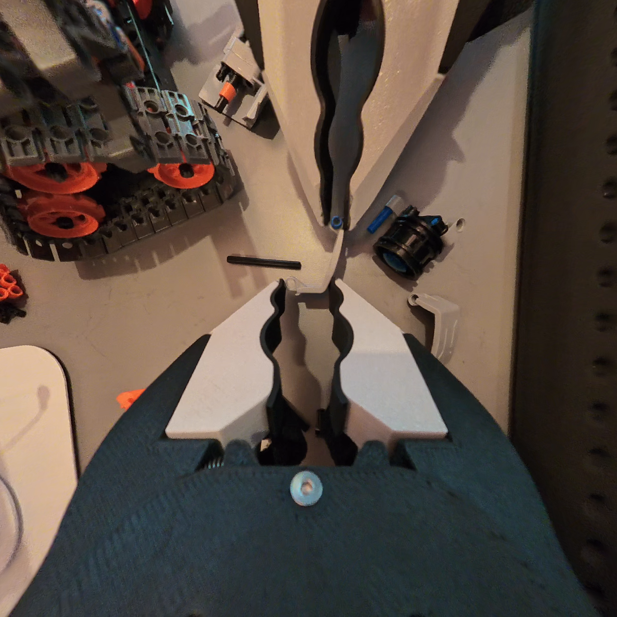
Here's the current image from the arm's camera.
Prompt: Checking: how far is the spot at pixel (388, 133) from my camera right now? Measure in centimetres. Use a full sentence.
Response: Seen from the camera, the spot at pixel (388, 133) lies at a depth of 9.5 cm.

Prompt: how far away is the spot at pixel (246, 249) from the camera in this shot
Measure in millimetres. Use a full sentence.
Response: The range from the camera to the spot at pixel (246, 249) is 167 mm.

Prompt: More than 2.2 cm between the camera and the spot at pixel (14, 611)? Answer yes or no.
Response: yes

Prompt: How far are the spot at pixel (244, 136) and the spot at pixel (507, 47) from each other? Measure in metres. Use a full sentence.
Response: The distance from the spot at pixel (244, 136) to the spot at pixel (507, 47) is 0.164 m.

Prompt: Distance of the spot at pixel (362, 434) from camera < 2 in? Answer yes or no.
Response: no

